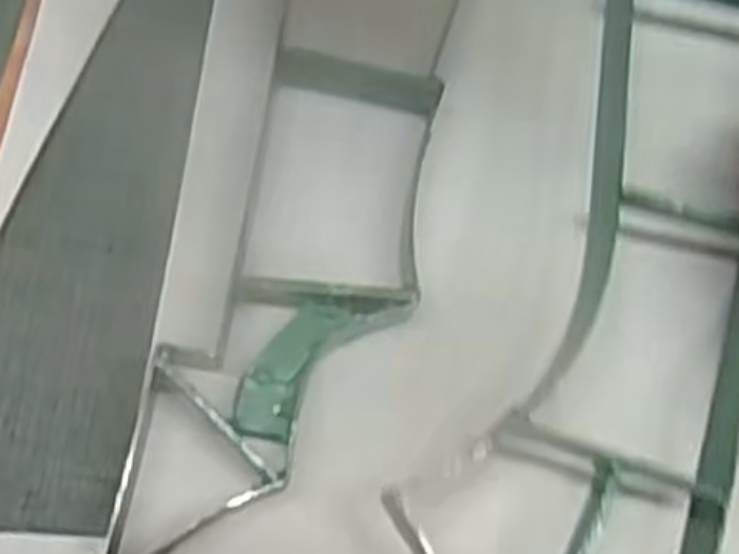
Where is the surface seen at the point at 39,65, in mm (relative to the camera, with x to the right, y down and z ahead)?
(-142, -91, 473)

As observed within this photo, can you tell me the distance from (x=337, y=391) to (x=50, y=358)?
4.61 inches

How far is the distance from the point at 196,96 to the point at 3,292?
11.5 cm

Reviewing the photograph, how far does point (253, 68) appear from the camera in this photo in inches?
18.66

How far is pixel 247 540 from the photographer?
42.9 cm

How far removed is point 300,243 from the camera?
456 millimetres

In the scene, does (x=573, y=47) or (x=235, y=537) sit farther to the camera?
(x=573, y=47)

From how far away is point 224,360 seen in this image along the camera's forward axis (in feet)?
1.457

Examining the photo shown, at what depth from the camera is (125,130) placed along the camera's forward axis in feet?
1.540

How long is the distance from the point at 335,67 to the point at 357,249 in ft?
0.254

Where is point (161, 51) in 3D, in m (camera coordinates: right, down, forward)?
(-0.090, -0.098, 0.478)

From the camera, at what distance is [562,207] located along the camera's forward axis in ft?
1.548

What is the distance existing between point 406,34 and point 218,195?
10.4cm

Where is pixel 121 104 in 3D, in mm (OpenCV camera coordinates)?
(-107, -74, 472)

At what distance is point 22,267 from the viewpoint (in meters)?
0.455

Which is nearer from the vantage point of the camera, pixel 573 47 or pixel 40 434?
pixel 40 434

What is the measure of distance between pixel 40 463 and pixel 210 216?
0.395 ft

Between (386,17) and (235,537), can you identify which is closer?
(235,537)

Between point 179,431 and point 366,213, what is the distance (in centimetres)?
11.5

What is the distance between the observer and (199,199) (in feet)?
1.517

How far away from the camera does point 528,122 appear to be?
1.571 feet
